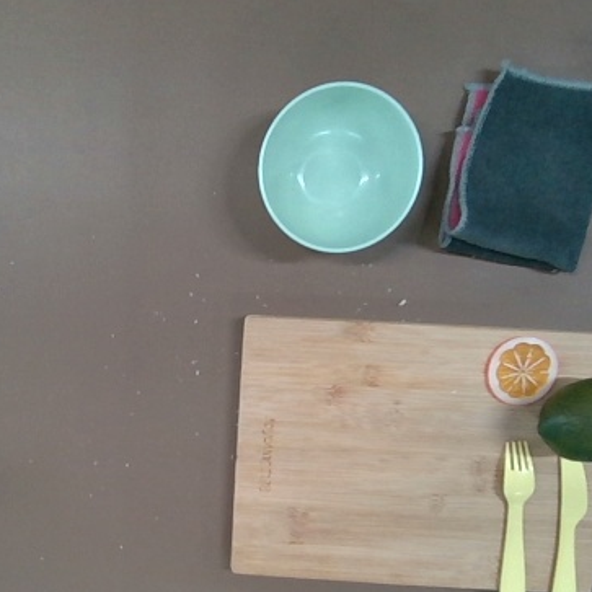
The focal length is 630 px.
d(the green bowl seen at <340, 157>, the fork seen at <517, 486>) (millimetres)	312
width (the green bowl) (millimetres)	117
